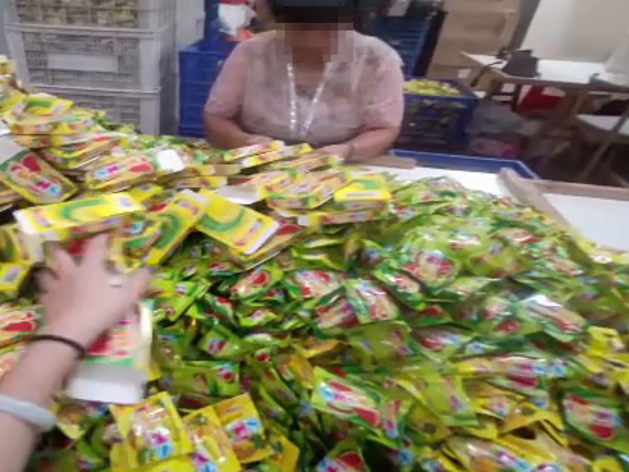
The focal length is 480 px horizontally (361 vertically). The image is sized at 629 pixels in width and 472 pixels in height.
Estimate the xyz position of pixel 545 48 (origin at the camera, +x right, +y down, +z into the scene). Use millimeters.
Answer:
(1973, -2228, 4701)

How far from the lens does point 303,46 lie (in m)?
1.076

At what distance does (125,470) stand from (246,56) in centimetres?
112.9

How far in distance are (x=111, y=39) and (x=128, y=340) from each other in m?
1.793

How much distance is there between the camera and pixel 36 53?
1633 millimetres

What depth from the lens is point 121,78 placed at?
1778 millimetres

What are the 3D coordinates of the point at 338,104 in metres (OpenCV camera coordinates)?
(0.049, -0.418, 1.155)

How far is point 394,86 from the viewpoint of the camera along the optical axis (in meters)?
1.165

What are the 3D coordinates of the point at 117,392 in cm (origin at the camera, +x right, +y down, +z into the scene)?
(-16.0, 17.0, 37.8)

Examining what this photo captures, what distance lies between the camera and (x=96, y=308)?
379 millimetres

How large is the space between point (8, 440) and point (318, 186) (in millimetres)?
410

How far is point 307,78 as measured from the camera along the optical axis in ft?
3.686

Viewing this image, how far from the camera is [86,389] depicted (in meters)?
0.369

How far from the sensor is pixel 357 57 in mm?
1107

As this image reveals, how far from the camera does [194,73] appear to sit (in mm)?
1923
